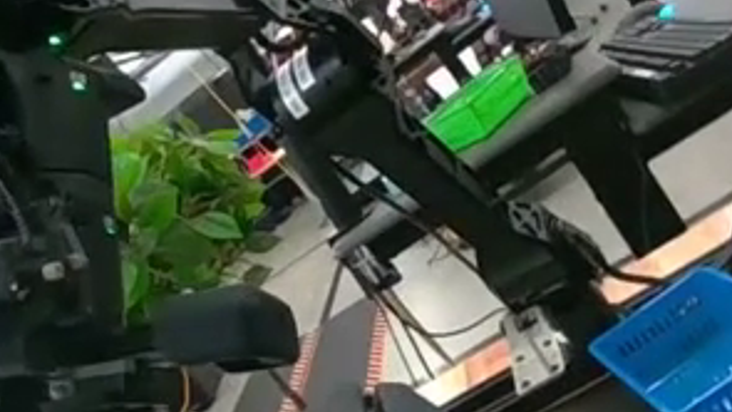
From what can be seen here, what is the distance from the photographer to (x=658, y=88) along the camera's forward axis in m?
1.02

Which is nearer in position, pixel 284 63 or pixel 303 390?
pixel 284 63

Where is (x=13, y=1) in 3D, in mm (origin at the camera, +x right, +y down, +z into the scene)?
(-144, -83, 323)

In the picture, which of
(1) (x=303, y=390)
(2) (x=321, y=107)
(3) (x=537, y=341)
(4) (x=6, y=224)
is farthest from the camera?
(1) (x=303, y=390)

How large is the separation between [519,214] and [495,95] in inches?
18.04

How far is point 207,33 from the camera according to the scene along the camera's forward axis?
1.544 ft

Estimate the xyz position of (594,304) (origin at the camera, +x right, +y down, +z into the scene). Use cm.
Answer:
(20.5, 9.0, 74.6)

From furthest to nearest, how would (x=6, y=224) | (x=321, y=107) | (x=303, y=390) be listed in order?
1. (x=303, y=390)
2. (x=321, y=107)
3. (x=6, y=224)

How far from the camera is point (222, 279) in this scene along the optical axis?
2.026 ft

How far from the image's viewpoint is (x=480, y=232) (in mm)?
665

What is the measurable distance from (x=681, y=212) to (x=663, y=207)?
1.16 inches

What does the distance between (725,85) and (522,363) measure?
470 millimetres

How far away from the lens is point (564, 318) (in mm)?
748

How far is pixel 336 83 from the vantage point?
544 millimetres

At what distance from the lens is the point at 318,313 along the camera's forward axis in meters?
3.81

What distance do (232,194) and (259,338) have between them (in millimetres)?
379

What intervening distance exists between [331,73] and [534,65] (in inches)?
28.76

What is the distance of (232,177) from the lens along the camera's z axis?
2.168ft

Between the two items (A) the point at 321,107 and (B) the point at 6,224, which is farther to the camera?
(A) the point at 321,107

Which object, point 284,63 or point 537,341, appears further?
point 537,341

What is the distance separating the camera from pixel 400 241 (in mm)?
1152

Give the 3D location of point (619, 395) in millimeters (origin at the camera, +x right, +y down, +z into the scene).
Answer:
(206, 157, 669)
